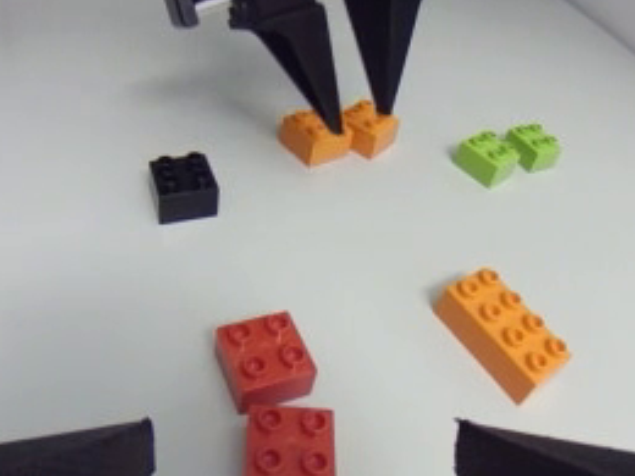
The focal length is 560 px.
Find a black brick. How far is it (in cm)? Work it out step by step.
Pixel: (184, 184)
Edges: (155, 192), (215, 182)
Size in the image = sqrt((215 - 155)^2 + (192 - 182)^2) = 61 px
True size ≈ 3.1 cm
Depth = focal length * true size / size in the image = 560 * 3.1 / 61 = 28.5 cm
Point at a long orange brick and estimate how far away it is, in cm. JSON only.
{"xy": [504, 333], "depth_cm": 24.3}
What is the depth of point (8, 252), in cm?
24.9
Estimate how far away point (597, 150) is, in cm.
43.0
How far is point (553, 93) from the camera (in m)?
0.489
